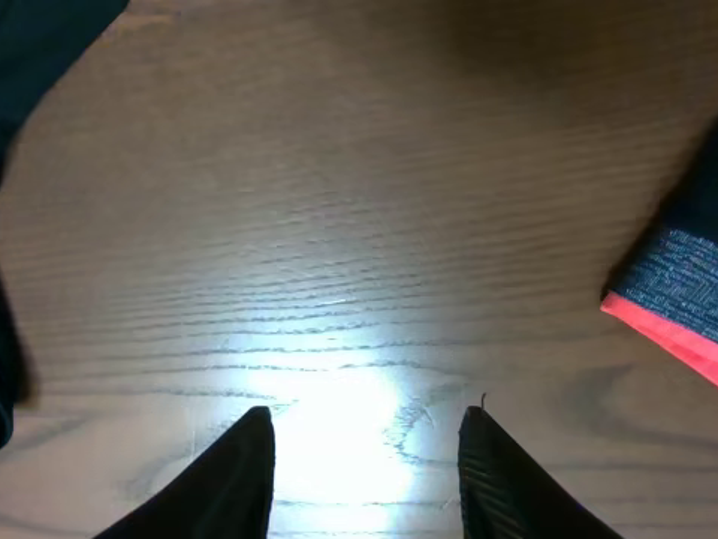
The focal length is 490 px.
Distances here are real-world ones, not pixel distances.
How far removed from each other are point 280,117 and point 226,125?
0.079ft

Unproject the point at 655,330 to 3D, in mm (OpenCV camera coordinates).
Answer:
(129, 26, 207)

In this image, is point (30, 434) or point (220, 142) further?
point (30, 434)

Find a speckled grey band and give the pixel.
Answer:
(717, 285)

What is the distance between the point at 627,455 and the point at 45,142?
0.316 meters

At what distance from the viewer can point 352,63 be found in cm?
20.5

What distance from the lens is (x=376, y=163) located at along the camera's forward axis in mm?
214

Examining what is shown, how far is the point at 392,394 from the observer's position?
0.239 metres

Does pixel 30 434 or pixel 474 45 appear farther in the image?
pixel 30 434

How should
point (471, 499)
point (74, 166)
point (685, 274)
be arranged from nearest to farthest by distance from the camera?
point (471, 499) → point (685, 274) → point (74, 166)

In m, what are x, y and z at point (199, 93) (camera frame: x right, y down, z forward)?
(-0.069, -0.077, 0.212)

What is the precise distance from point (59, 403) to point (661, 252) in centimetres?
29.5

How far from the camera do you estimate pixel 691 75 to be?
19.8cm

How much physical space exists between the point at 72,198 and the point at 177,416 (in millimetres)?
118

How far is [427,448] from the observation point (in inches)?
9.64

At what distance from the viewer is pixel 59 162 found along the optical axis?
222mm

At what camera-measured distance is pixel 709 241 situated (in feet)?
0.627

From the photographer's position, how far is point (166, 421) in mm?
250
